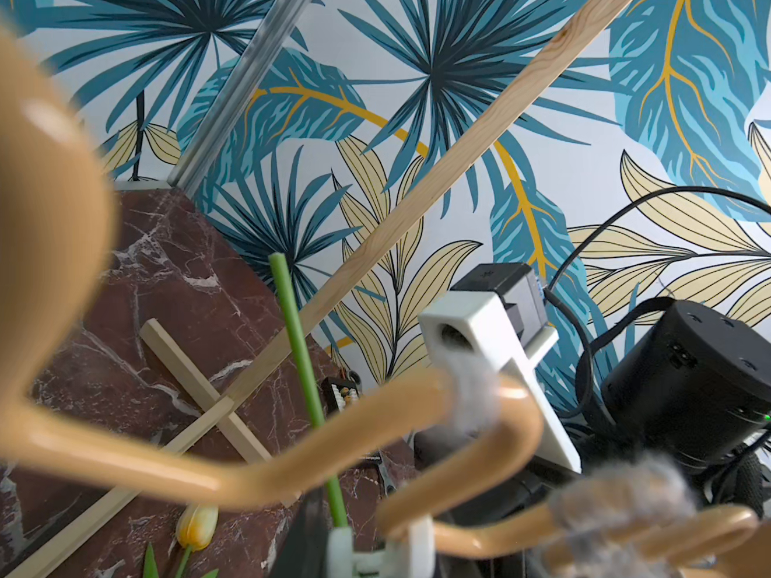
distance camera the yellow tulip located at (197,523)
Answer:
36.7 centimetres
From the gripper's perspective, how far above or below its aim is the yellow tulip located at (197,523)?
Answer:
27.0 centimetres down
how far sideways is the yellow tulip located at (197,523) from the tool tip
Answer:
16.1 centimetres to the left
